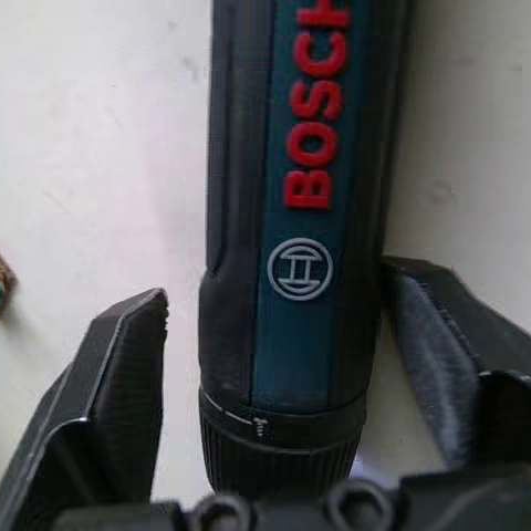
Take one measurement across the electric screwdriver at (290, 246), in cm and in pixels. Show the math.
Actual size ≈ 3.5 cm
Edges: (207, 243), (381, 251)
Size in the image = sqrt((381 - 207)^2 + (251 - 243)^2) = 174 px
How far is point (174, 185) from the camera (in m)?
0.117
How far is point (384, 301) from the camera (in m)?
0.096
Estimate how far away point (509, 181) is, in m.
0.085
